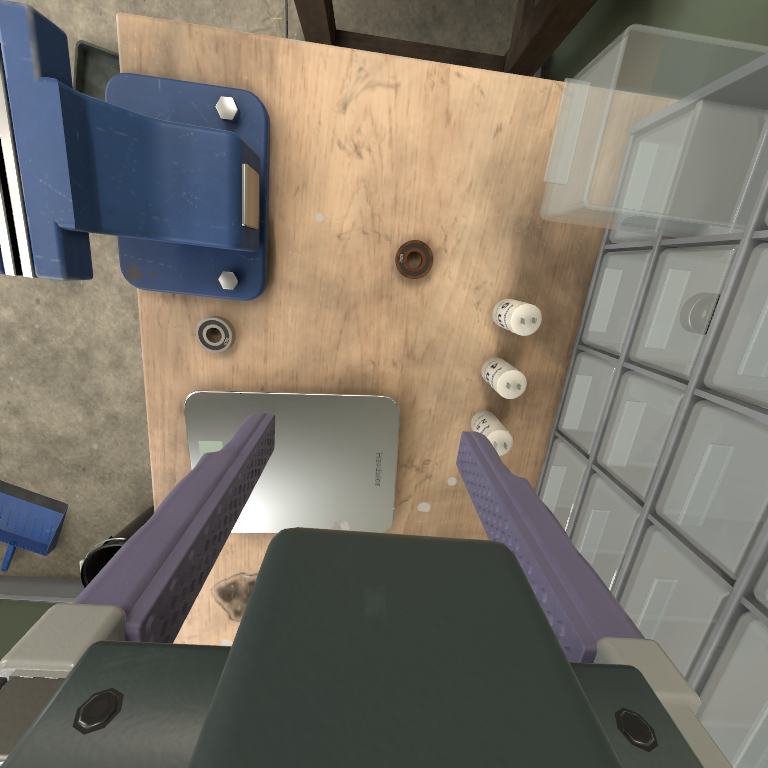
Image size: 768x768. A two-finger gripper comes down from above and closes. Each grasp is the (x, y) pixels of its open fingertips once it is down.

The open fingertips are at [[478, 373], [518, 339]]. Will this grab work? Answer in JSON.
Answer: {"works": false, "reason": "slips"}

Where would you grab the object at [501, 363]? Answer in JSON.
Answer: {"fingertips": [[485, 396], [520, 357]]}

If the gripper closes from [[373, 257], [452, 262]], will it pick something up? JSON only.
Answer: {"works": true}

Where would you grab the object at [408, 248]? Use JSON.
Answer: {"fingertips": [[409, 228], [416, 289]]}

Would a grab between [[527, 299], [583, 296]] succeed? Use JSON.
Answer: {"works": false, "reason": "finger_hits_object"}

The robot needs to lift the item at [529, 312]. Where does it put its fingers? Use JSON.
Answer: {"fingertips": [[505, 341], [527, 290]]}

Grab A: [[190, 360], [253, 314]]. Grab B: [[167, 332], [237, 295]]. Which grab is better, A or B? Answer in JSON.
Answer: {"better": "A", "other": "slips"}

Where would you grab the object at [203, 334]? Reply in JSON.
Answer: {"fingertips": [[203, 306], [232, 358]]}

